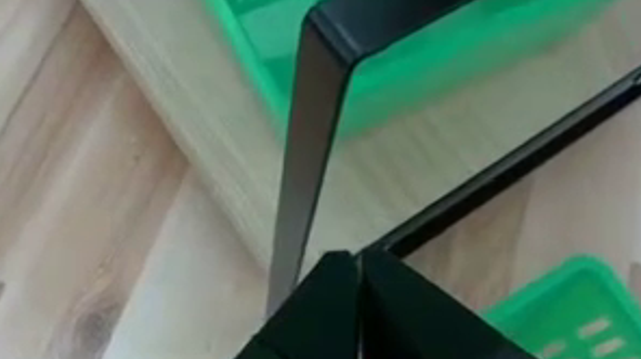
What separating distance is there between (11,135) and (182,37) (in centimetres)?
8.5

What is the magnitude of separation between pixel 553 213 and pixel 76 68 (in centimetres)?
20.6

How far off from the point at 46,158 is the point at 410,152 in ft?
0.47

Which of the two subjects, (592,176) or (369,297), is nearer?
(369,297)

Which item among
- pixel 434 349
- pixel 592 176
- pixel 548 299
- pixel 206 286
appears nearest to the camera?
pixel 434 349

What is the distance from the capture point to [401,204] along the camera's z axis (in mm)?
234

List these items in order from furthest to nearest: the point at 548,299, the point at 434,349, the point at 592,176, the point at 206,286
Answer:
the point at 592,176
the point at 206,286
the point at 548,299
the point at 434,349

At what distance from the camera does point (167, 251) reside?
26.3 centimetres

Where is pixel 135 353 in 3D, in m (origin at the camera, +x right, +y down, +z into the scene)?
(-0.066, 0.061, 0.246)

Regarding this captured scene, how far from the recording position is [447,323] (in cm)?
8.0

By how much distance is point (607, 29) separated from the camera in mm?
276

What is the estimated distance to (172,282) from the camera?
25.8cm

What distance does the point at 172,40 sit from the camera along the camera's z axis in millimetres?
250

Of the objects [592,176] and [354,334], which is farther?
[592,176]

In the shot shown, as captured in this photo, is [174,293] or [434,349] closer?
[434,349]

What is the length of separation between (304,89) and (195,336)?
6.51 inches

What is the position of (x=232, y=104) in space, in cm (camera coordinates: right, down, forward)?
(-3.1, -2.6, 24.2)

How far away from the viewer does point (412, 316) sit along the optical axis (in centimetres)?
8.1

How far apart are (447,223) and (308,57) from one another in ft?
0.61

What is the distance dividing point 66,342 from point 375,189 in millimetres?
121

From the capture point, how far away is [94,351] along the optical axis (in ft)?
0.80

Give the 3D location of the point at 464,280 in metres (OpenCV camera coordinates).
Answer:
(0.054, 0.038, 0.271)

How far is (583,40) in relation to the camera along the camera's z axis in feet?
0.89
